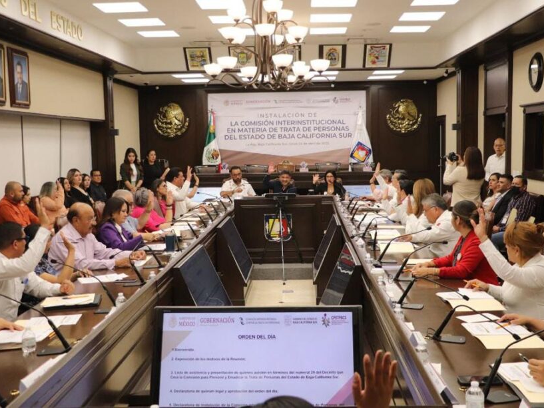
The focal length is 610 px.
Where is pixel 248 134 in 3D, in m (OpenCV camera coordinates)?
(-0.54, -1.59, 13.77)

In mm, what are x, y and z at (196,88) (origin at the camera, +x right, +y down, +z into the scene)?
(-1697, -2613, 13693)

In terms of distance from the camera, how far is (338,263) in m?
4.09

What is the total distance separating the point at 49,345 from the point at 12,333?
0.83 feet

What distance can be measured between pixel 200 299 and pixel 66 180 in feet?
17.3

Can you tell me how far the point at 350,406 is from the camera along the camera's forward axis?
5.26ft

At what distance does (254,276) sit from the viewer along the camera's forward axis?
685 centimetres

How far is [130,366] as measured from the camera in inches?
94.3

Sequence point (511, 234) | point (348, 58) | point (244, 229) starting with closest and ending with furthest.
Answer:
point (511, 234) → point (244, 229) → point (348, 58)

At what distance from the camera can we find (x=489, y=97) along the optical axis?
381 inches

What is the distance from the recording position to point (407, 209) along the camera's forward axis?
6052 mm

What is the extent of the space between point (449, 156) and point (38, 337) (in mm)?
6926

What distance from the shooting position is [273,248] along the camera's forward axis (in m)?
7.09

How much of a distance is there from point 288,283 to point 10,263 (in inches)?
152

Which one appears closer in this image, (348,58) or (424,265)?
(424,265)

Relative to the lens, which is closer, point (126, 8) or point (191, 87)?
point (126, 8)

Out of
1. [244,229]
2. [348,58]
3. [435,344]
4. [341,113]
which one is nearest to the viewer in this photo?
[435,344]

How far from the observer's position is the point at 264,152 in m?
13.8

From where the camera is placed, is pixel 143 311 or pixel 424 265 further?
pixel 424 265

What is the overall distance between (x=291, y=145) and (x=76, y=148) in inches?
208

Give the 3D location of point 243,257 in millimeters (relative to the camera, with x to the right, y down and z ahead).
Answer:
(-299, 563, 6331)

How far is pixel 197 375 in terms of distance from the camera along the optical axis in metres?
1.75

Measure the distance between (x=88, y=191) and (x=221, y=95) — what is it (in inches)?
209
